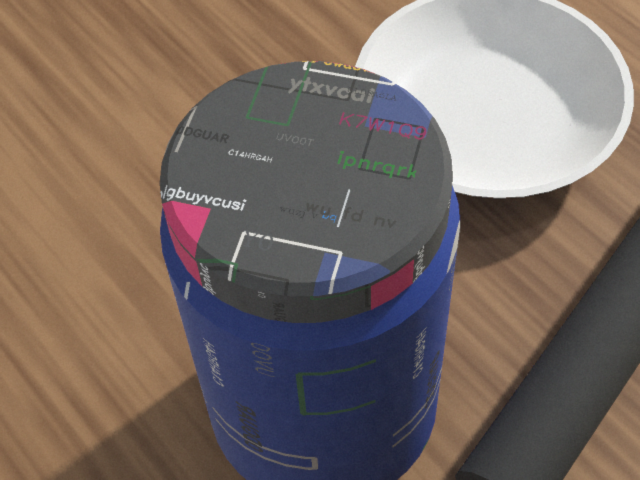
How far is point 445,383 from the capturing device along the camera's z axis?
338 millimetres

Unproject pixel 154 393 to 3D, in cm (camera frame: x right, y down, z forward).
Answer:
(-5.1, 4.8, 34.0)

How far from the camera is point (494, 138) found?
38.5cm

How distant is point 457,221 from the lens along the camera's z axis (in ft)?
0.815

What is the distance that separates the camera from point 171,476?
0.324m

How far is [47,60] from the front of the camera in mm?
419

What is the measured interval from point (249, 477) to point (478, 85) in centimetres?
17.0

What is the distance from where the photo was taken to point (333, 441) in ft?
0.897

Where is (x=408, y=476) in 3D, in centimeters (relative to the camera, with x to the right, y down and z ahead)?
(2.6, 7.0, 32.2)

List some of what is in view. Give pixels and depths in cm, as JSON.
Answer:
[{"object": "bowl", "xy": [509, 88], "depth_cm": 39.8}]

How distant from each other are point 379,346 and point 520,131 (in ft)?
0.560

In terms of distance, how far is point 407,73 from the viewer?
0.401 metres

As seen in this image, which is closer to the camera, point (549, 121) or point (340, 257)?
point (340, 257)

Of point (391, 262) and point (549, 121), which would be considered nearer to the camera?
point (391, 262)

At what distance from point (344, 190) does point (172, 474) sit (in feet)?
0.437

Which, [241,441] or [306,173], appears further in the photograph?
[241,441]

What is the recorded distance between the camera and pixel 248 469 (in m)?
0.307

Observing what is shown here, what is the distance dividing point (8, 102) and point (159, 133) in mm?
60
